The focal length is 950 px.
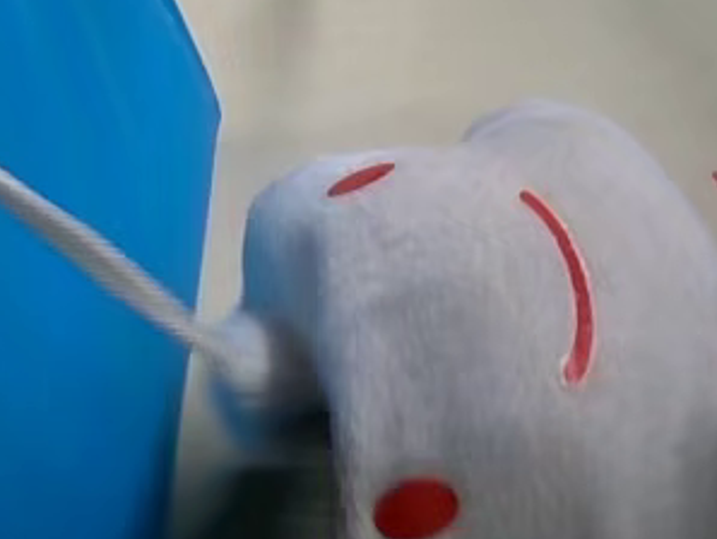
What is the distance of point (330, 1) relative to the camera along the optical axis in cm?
22.4

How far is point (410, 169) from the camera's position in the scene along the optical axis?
0.299ft

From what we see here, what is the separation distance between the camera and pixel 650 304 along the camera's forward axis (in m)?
0.084

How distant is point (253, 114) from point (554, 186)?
112mm

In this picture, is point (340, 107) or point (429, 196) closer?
point (429, 196)

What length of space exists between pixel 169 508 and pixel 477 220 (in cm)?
6.4

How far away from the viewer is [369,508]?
7.3 cm

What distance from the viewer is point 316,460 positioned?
0.077 metres

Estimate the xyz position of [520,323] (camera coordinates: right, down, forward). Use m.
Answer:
(0.013, 0.004, 0.076)

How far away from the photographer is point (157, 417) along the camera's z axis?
0.128 meters

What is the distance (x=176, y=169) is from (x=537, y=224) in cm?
9.3

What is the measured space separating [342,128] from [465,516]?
127 mm

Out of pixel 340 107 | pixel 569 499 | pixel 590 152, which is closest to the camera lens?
pixel 569 499

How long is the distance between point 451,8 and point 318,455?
15.8 centimetres

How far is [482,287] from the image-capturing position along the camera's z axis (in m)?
0.079

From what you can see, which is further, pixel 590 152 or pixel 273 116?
pixel 273 116

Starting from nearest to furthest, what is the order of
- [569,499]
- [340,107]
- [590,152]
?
[569,499]
[590,152]
[340,107]

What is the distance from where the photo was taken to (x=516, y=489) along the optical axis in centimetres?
7.1

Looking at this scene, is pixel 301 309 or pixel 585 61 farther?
pixel 585 61

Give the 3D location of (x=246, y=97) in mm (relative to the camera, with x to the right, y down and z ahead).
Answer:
(-23, -35, 200)

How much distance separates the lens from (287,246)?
9.0 cm

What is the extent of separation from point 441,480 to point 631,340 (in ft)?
0.069

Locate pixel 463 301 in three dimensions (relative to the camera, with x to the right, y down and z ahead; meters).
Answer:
(0.009, 0.003, 0.078)
